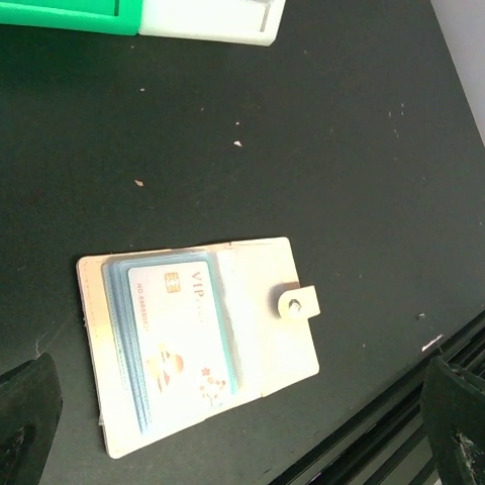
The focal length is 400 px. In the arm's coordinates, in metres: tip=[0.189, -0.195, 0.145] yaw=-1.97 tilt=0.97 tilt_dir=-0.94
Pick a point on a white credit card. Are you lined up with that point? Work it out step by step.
White credit card: at (185, 359)
Where the gripper would land if lowered vertically: (82, 380)
Gap right in the image ≈ 0.053 m
Gap up in the image ≈ 0.013 m
Image right, in the arm's axes = (cos(yaw), sin(yaw)) = (cos(-1.97), sin(-1.97)) = (-0.389, -0.921)
Image up, in the arm's axes = (-sin(yaw), cos(yaw)) = (0.921, -0.389)
Move = gap right × image right + gap up × image up = 0.053 × (-0.389, -0.921) + 0.013 × (0.921, -0.389) = (-0.009, -0.054) m
Goal = tip + move = (0.189, -0.195) + (-0.009, -0.054) = (0.180, -0.249) m
Distance to move = √((-0.009)² + (-0.054)²) = 0.055 m
Lined up (within 0.02 m)? 0.055 ≥ 0.02, so no
